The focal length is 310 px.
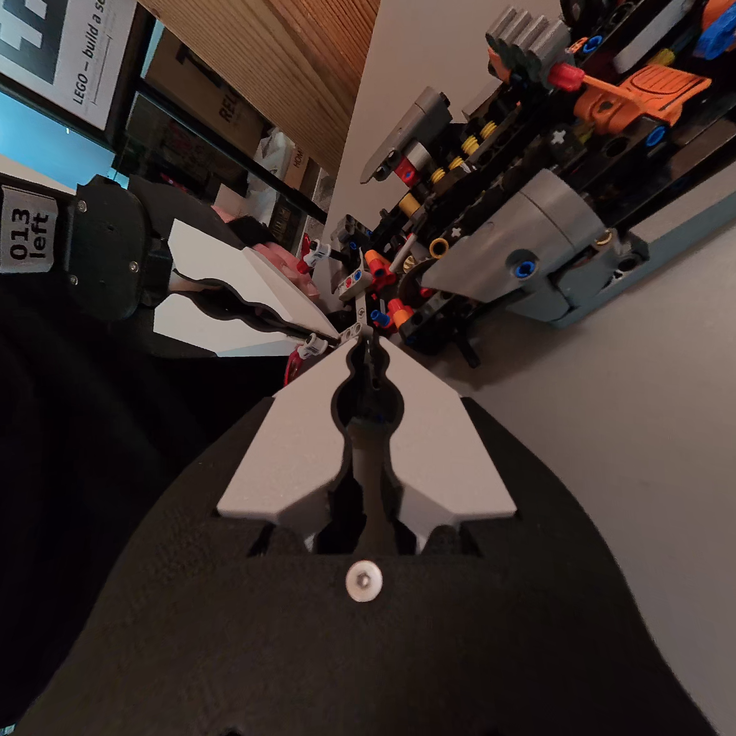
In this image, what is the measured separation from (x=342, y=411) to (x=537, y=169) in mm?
101

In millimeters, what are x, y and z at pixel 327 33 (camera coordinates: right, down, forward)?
(-53, -436, 402)

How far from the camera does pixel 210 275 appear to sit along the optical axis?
15.8cm

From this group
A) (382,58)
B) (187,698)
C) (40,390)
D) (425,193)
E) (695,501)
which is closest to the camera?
(187,698)

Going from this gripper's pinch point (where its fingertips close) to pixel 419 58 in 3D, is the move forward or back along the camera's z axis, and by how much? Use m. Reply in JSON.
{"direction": "forward", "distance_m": 0.073}

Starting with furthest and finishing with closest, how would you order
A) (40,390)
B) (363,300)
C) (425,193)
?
(40,390), (363,300), (425,193)

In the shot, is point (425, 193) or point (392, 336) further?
point (392, 336)

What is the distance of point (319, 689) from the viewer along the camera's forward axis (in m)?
0.039

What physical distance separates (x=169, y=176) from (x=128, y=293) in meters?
3.287

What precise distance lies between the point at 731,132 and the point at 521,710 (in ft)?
0.468

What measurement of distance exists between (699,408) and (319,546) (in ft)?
0.556

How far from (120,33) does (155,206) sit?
0.605 metres

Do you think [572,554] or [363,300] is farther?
[363,300]

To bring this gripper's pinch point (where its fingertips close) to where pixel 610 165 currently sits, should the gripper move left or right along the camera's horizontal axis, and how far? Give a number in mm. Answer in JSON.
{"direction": "right", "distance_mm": 70}

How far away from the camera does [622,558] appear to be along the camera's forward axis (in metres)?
0.090

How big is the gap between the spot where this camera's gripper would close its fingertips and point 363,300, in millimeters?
21

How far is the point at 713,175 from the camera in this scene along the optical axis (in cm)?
8.8

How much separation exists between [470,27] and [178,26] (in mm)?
455

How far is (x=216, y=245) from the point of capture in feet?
0.509

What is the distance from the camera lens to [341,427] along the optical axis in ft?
0.276

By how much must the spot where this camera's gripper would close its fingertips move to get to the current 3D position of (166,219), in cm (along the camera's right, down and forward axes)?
(-10.5, -6.1, 0.7)

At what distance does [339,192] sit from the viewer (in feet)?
0.852

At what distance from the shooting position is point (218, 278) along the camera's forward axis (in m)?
0.158

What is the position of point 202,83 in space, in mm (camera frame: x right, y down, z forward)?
(-1219, -2098, 2276)

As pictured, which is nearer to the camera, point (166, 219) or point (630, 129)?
point (630, 129)

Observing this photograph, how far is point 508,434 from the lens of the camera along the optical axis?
3.24 inches

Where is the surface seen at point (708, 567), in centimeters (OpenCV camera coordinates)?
(8.7, 5.1, 7.9)
